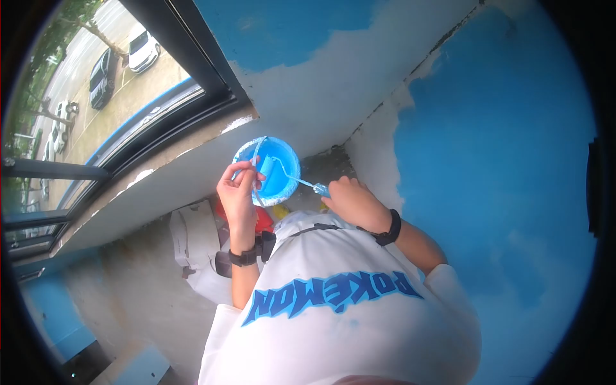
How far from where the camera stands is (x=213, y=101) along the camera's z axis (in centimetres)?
47.7

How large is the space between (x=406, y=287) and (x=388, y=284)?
33 mm

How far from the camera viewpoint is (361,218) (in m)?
0.333

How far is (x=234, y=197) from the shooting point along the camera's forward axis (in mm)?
348

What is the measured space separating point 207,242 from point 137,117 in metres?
1.430

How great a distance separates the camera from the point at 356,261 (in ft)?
1.065

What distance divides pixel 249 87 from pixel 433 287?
0.526 meters

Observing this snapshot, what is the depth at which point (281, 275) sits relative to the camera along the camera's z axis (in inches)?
12.76

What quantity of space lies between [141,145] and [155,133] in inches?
2.93

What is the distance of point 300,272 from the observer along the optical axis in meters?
0.311

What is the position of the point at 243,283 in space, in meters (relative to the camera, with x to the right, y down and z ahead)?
(-0.130, 0.205, 0.372)

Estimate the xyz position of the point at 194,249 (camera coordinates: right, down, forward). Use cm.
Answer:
(-107.0, 60.9, 164.8)

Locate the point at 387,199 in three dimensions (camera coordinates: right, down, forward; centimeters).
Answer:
(55.5, 7.9, 122.8)

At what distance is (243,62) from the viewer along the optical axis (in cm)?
25.9

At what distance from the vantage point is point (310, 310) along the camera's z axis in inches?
8.91

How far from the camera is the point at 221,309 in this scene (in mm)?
336

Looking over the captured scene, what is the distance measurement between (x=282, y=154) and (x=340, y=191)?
23.1 cm
